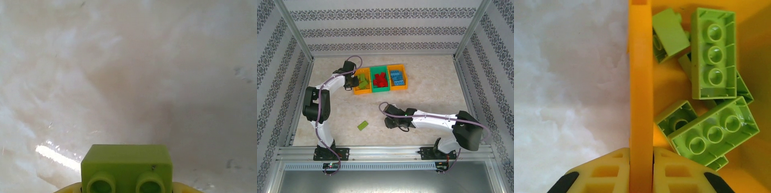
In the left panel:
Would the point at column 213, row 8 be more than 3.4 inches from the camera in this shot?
yes

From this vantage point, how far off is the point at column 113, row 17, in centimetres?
about 14.2 centimetres

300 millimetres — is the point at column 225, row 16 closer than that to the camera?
yes

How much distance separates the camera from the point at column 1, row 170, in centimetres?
about 15.5 centimetres

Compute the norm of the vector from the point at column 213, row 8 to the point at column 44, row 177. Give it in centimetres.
about 15.4 centimetres

